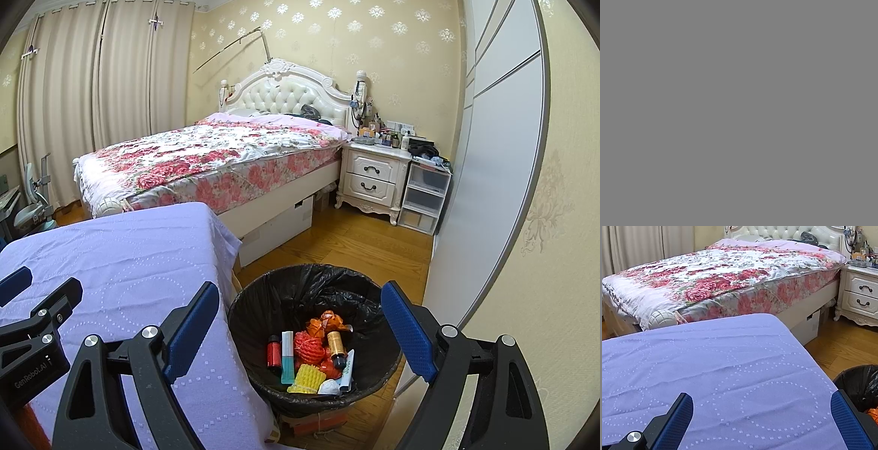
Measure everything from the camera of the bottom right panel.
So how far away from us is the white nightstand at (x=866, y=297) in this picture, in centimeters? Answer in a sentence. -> From the viewpoint of this photo, the white nightstand at (x=866, y=297) is 147.5 cm away.
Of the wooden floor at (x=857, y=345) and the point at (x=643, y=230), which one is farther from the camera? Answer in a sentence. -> Of the pair the point at (x=643, y=230) and the wooden floor at (x=857, y=345), the one farther out is the point at (x=643, y=230).
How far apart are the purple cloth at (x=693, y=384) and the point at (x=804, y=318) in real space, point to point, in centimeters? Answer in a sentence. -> In the real scene, the purple cloth at (x=693, y=384) and the point at (x=804, y=318) are separated by 118.2 cm, point to point.
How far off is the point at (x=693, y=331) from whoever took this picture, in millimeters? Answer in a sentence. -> The point at (x=693, y=331) is at a depth of 457 mm.
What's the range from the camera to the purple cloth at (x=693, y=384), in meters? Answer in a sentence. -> The estimated depth of the purple cloth at (x=693, y=384) from the camera is 0.301 m.
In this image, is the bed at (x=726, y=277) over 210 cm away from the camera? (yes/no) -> No.
